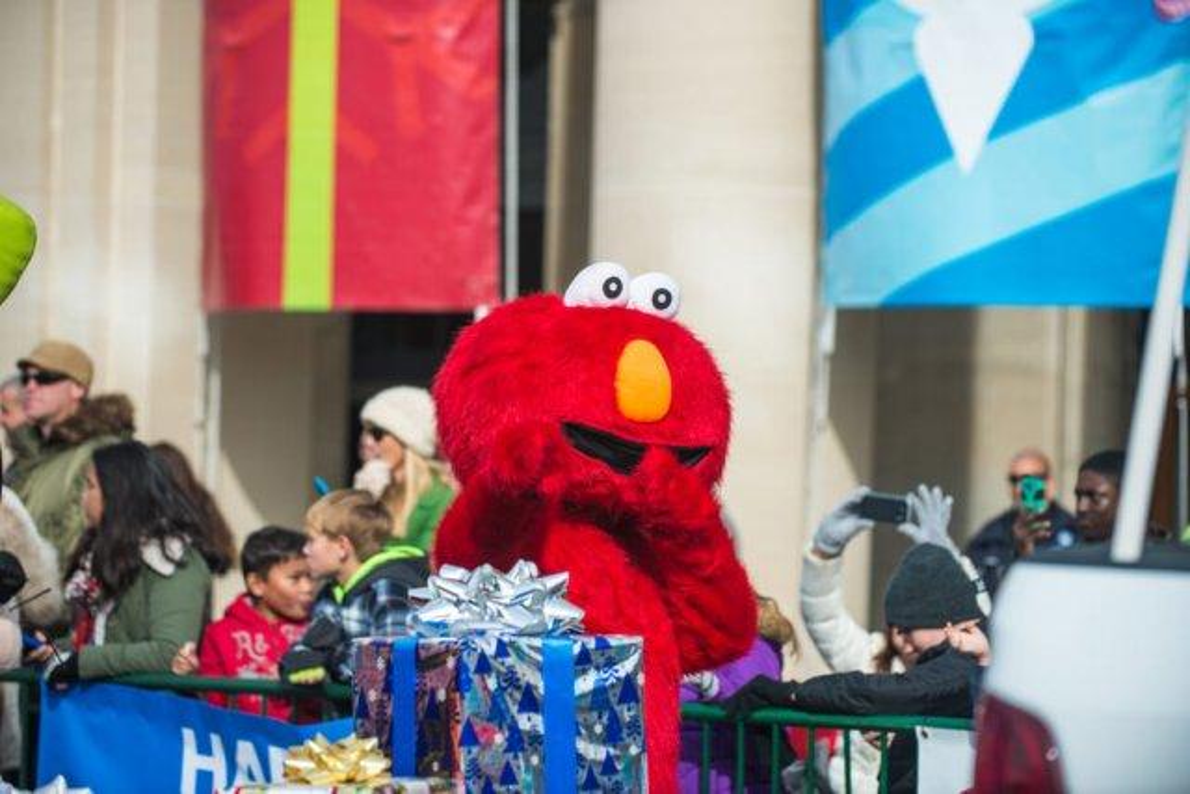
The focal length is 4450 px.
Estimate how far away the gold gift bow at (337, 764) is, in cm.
1024.6
